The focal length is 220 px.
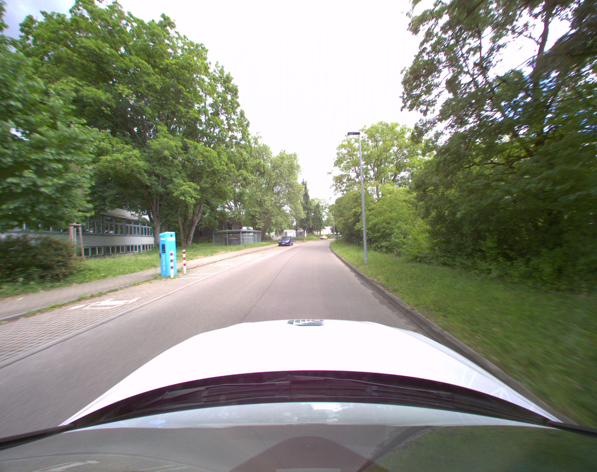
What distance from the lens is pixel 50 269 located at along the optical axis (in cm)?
740

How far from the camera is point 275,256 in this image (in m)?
16.8

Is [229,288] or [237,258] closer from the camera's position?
[229,288]

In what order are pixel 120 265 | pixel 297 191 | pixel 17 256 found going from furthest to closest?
pixel 297 191, pixel 120 265, pixel 17 256

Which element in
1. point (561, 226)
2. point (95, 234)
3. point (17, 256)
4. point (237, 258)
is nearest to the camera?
point (561, 226)

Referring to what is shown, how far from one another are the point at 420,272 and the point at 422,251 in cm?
352

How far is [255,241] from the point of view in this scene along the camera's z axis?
126 ft

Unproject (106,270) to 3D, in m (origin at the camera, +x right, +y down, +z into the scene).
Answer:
(-8.39, 1.53, 9.57)

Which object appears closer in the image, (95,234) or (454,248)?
(454,248)

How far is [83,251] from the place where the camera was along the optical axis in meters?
8.16

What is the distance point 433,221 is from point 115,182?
843 inches

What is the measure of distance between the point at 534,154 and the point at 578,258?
8.05 feet

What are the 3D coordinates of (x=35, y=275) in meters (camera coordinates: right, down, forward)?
(-8.51, 1.30, 7.12)

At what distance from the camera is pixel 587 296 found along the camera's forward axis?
4435 mm

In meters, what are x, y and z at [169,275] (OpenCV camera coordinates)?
(-5.22, 1.58, 8.76)

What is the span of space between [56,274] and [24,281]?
120cm

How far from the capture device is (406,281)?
621cm

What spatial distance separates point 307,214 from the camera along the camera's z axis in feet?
168

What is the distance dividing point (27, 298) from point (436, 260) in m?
13.3

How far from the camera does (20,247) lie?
711cm

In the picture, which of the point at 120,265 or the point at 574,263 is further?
the point at 120,265

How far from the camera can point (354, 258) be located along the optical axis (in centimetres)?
1221

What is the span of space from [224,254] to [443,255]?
16.0 meters
